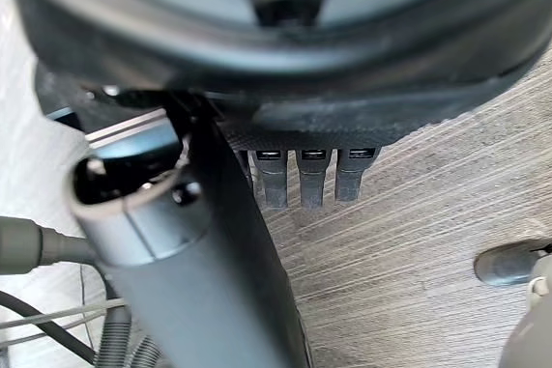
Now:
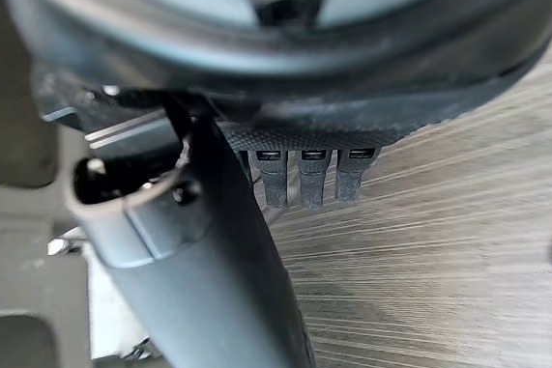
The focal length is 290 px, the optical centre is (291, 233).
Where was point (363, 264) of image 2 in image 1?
[315, 309]
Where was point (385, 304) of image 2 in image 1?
[345, 346]
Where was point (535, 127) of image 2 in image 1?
[433, 162]
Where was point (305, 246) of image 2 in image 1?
hidden
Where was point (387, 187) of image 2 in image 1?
[323, 231]
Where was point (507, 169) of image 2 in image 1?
[419, 200]
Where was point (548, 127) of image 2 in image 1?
[444, 161]
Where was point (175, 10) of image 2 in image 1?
on the gripper
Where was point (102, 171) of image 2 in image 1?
on the gripper
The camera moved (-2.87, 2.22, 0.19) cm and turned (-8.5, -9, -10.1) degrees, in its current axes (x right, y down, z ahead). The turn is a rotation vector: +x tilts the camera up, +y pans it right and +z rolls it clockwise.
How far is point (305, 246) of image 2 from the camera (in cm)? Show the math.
In image 1: hidden, so can't triangulate
Depth by eye ≈ 81.3 cm
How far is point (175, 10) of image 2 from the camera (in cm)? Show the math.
In image 1: it moves with the camera, so can't triangulate
Depth by eye ≈ 3.8 cm
